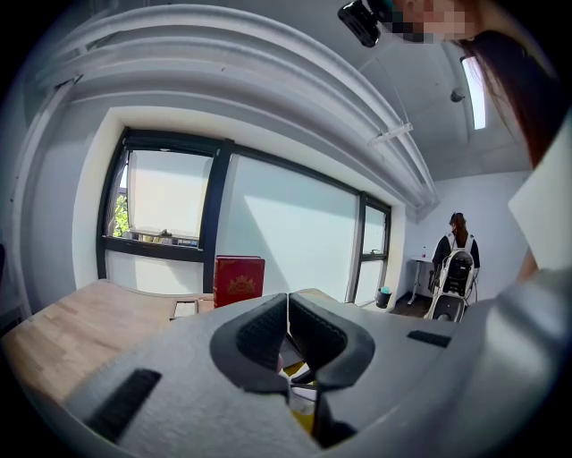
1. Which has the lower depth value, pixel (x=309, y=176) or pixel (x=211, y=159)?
pixel (x=211, y=159)
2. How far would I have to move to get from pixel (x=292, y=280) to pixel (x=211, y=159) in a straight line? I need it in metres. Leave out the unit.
1.32
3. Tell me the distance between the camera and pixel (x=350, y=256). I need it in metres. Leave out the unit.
1.62
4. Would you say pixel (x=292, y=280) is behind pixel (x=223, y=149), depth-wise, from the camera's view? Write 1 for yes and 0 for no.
1
